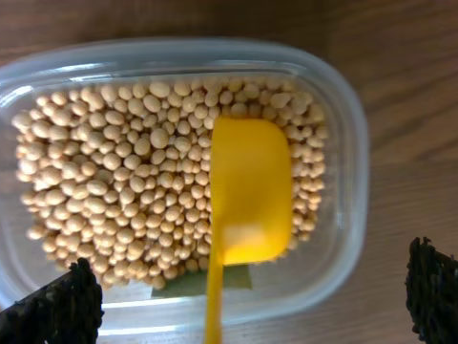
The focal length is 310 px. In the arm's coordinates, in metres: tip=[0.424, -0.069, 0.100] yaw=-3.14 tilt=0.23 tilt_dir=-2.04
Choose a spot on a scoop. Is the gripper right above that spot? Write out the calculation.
Scoop: pixel (250, 172)
Where the gripper would land: (234, 241)
Error right in the image ≈ 0.007 m
Error up in the image ≈ 0.027 m
Image right, in the arm's axes = (cos(yaw), sin(yaw)) = (cos(-3.14), sin(-3.14)) = (-1.000, -0.002)
Image up, in the arm's axes = (-sin(yaw), cos(yaw)) = (0.002, -1.000)
Move = error right · image right + error up · image up = 0.007 · (-1.000, -0.002) + 0.027 · (0.002, -1.000) = (-0.007, -0.027) m
Target = tip + move = (0.424, -0.069) + (-0.007, -0.027) = (0.417, -0.096) m
Length of the move = √((-0.007)² + (-0.027)²) = 0.028 m
Lined up (within 0.02 m)? 0.028 ≥ 0.02, so no
